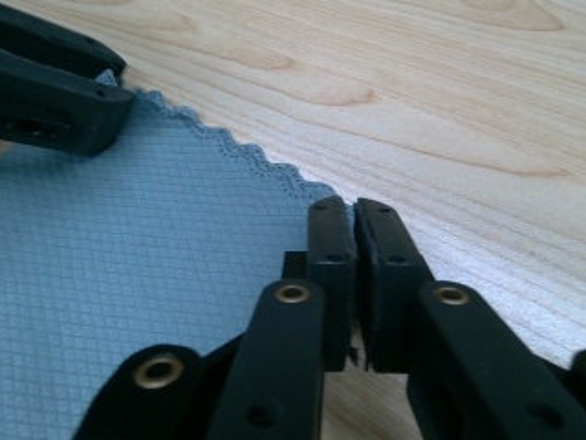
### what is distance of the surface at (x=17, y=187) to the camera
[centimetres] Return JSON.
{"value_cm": 12.0}

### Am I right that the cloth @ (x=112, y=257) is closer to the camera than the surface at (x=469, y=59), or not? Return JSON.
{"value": true}

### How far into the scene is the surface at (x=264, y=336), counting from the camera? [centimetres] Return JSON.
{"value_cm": 5.9}

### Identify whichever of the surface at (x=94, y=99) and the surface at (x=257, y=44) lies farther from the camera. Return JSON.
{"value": "surface at (x=257, y=44)"}

